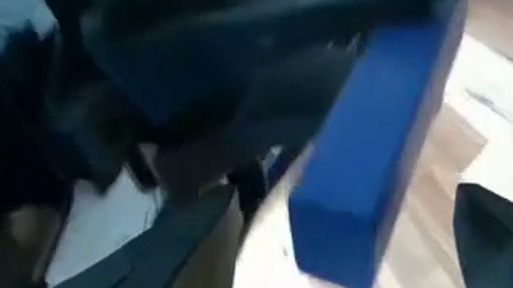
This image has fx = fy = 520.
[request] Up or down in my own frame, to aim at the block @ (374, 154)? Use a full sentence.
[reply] In the wrist camera frame, the gripper points at the block @ (374, 154) by going up.
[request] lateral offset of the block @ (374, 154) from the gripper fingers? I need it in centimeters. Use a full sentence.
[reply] The side offset from the fingertips to the block @ (374, 154) works out to 0.2 centimetres right.
